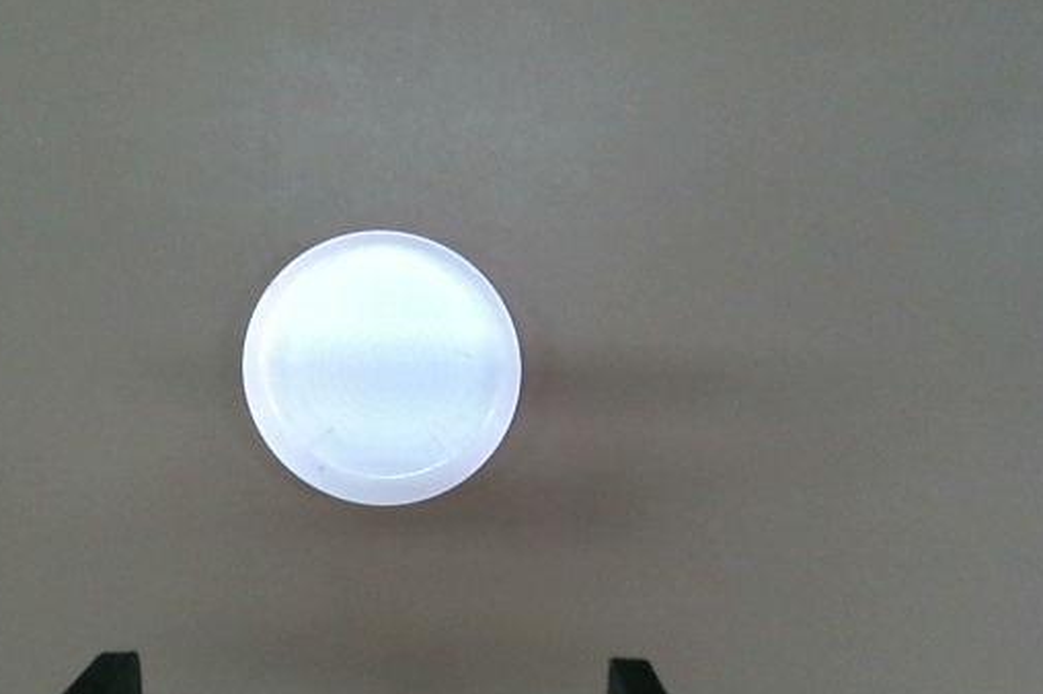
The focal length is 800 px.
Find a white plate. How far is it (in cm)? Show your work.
Pixel: (382, 364)
Edge pixels: (243, 368), (520, 368)
Apparent size = 520 − 243 = 277 px
Real size ≈ 18.5 cm
Depth = focal length × real size ÷ apparent size = 800 × 18.5 ÷ 277 = 53.4 cm
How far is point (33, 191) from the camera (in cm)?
52.9
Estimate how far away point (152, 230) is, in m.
0.532
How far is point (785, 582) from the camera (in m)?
0.565
